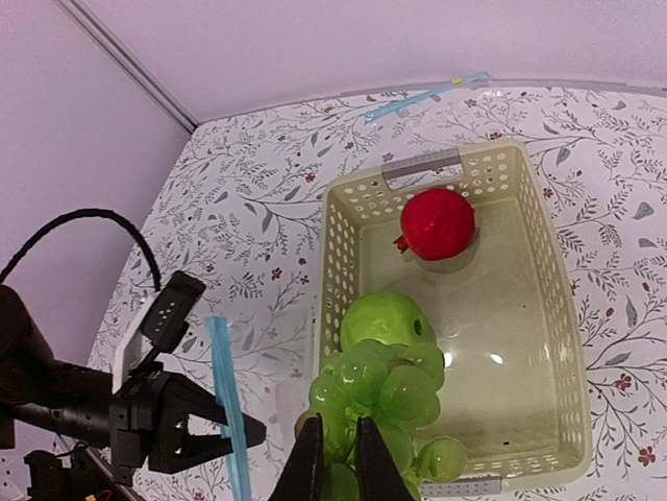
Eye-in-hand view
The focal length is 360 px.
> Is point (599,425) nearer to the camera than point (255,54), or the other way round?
point (599,425)
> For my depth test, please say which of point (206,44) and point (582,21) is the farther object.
point (206,44)
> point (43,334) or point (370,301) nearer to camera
point (370,301)
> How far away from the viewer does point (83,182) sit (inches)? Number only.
23.0
